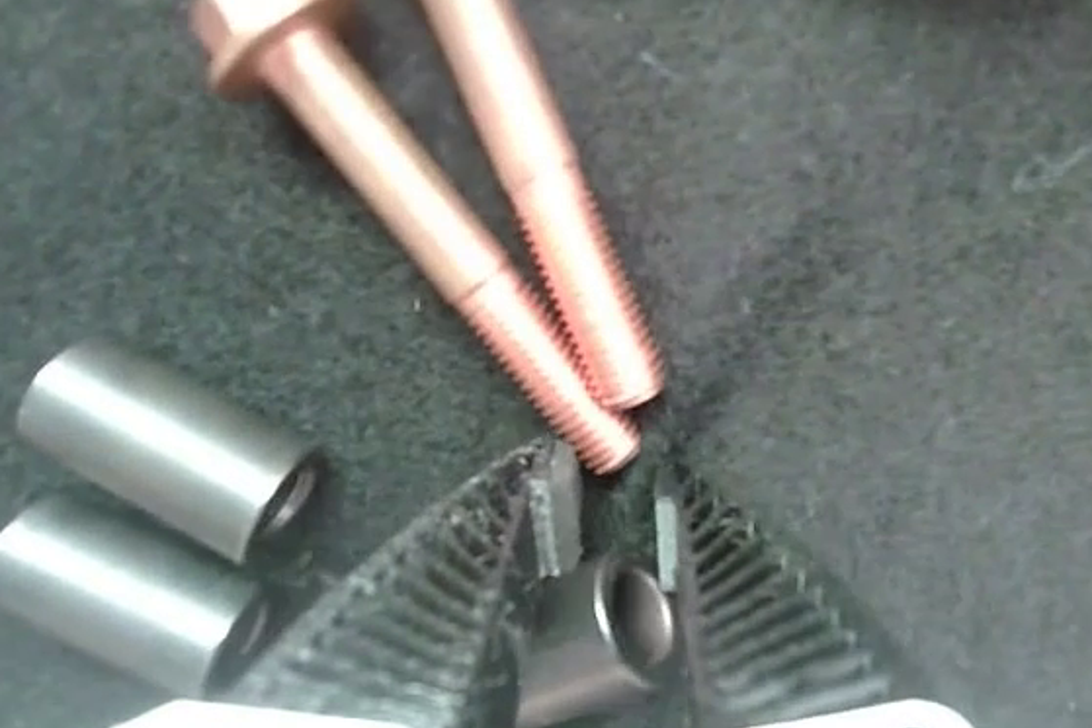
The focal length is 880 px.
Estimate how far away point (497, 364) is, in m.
0.139
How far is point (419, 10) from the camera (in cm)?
13.5
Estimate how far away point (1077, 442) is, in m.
0.122
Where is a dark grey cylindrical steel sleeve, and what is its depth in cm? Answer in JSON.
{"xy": [124, 420], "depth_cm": 13.5}
